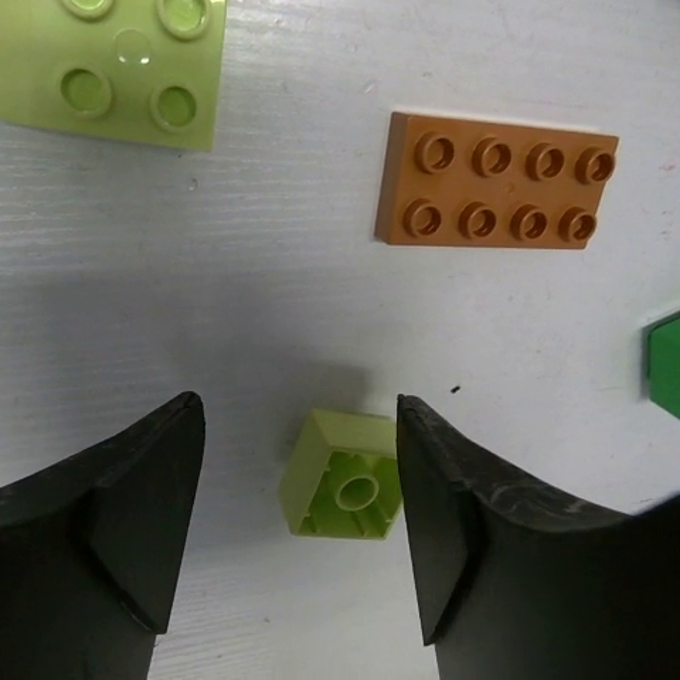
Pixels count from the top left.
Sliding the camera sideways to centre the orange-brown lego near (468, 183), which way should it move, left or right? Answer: Right.
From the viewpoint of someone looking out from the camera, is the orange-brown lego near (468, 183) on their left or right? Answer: Right.
